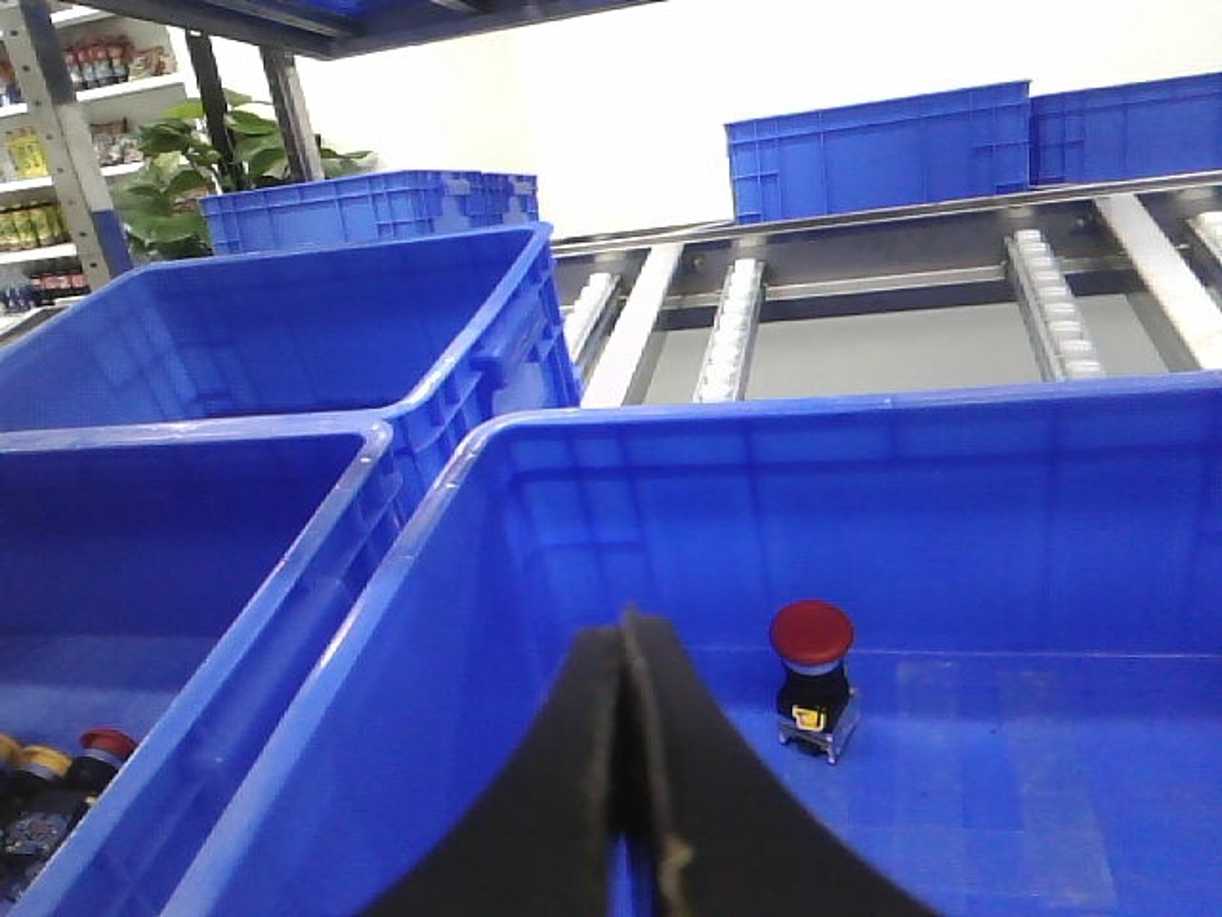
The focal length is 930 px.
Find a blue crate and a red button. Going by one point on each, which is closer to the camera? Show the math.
Blue crate: at (944, 144), depth ≈ 130.0 cm
Red button: at (812, 631), depth ≈ 43.8 cm
Comparison: 43.8 < 130.0
Answer: red button
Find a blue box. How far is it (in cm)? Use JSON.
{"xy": [1138, 128], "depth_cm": 146.2}
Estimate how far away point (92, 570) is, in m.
0.614
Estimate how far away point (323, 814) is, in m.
0.328
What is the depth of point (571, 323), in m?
1.022
